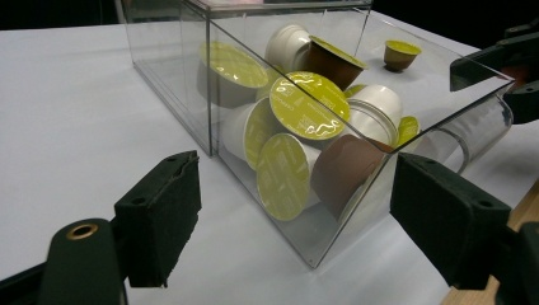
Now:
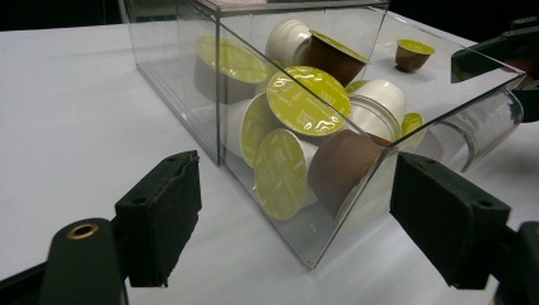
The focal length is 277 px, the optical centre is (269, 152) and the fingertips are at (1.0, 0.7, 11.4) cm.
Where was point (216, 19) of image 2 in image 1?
[207, 18]
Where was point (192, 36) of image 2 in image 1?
[188, 36]
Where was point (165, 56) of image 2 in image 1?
[161, 55]
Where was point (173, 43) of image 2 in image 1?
[169, 43]
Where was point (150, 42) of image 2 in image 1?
[147, 42]
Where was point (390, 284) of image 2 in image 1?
[389, 280]
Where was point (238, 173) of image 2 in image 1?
[239, 174]
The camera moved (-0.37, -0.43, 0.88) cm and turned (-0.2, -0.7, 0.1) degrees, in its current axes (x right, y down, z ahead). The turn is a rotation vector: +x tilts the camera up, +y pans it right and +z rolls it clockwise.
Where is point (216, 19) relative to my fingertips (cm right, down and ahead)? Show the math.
Same point in image 1: (207, 18)
Lens distortion: small
With the camera's turn undone = (207, 18) rotated by (0.2, 0.7, -0.1) degrees = (210, 17)
Disparity in x = 210 - 216 = -6 px, too small to triangulate
Depth: about 14.2 cm
Right of the camera = (x - centre x) * depth / focal length = (216 - 269) * 14.2 / 277 = -2.7 cm
Down from the camera = (y - centre y) * depth / focal length = (19 - 152) * 14.2 / 277 = -6.8 cm
Offset = (right, down, depth) - fingertips = (-2.7, -6.8, 14.2) - (1.0, 0.7, 11.4) = (-3.7, -7.5, 2.8) cm
Between the fingers? no
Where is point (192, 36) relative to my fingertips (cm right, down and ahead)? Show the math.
Same point in image 1: (188, 36)
Lens distortion: small
With the camera's turn undone = (188, 36) rotated by (0.2, 0.7, -0.1) degrees = (191, 35)
Disparity in x = 191 - 192 = -1 px, too small to triangulate
Depth: about 17.2 cm
Right of the camera = (x - centre x) * depth / focal length = (192 - 269) * 17.2 / 277 = -4.8 cm
Down from the camera = (y - centre y) * depth / focal length = (36 - 152) * 17.2 / 277 = -7.2 cm
Offset = (right, down, depth) - fingertips = (-4.8, -7.2, 17.2) - (1.0, 0.7, 11.4) = (-5.8, -7.9, 5.8) cm
Between the fingers? no
